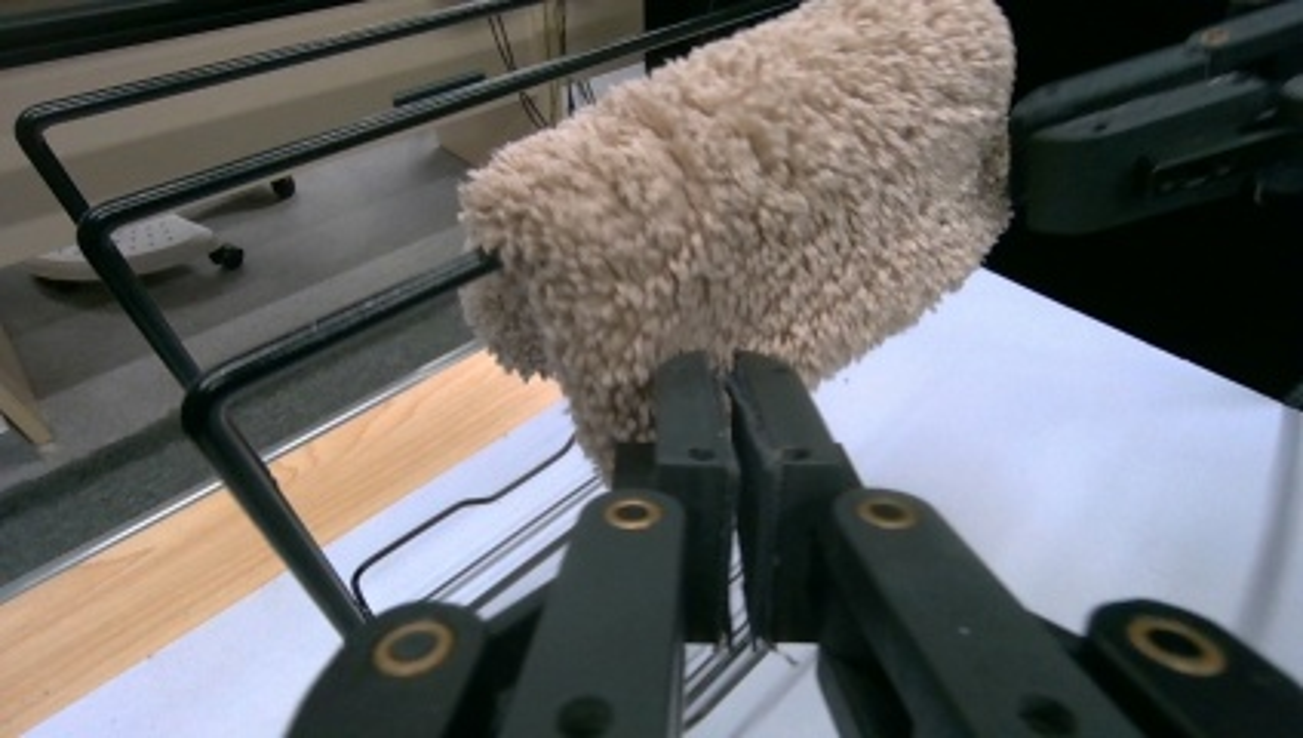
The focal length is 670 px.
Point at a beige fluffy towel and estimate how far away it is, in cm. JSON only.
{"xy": [757, 207], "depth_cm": 11.4}
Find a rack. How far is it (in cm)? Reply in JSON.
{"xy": [219, 382], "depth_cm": 7.9}
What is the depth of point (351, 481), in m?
0.410
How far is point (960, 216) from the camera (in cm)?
15.2
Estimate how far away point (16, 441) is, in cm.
117.8
